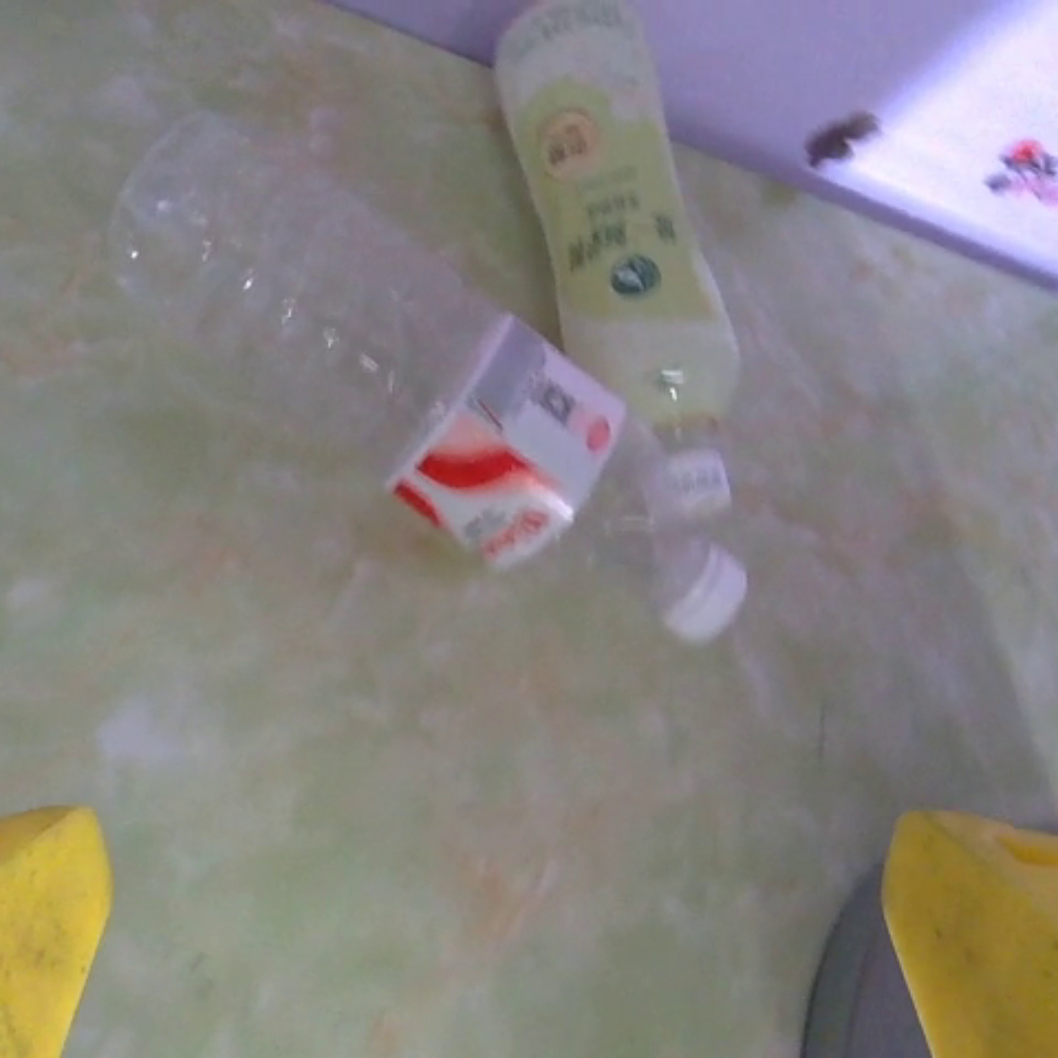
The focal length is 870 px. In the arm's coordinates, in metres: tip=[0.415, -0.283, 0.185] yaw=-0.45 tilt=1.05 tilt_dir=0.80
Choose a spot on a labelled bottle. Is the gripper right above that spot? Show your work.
Labelled bottle: pixel (320, 320)
Where the gripper would land: (192, 879)
Offset right in the picture ≈ 0.002 m
Offset up in the picture ≈ 0.144 m
Picture right, in the arm's axes = (cos(yaw), sin(yaw)) = (cos(-0.45), sin(-0.45)) = (0.900, -0.435)
Picture up, in the arm's axes = (-sin(yaw), cos(yaw)) = (0.435, 0.900)
Move = offset right × picture right + offset up × picture up = 0.002 × (0.900, -0.435) + 0.144 × (0.435, 0.900) = (0.064, 0.129) m
Goal = tip + move = (0.415, -0.283) + (0.064, 0.129) = (0.479, -0.154) m
Distance to move = √(0.064² + 0.129²) = 0.144 m
Lined up (within 0.02 m)? 0.144 ≥ 0.02, so no
